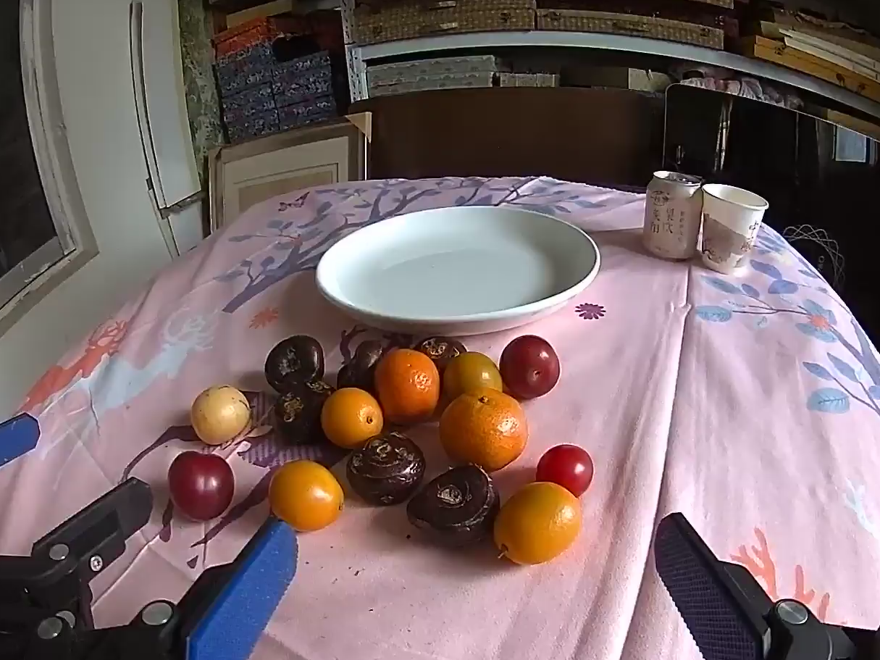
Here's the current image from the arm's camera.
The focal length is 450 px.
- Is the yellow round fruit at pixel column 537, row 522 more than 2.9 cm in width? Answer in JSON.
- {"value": true}
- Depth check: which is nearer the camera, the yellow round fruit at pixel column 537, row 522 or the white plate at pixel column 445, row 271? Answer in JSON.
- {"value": "yellow round fruit"}
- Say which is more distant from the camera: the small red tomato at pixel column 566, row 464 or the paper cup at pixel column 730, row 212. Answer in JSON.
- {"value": "paper cup"}
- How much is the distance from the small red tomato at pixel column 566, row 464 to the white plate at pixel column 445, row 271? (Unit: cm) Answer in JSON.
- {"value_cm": 26.7}
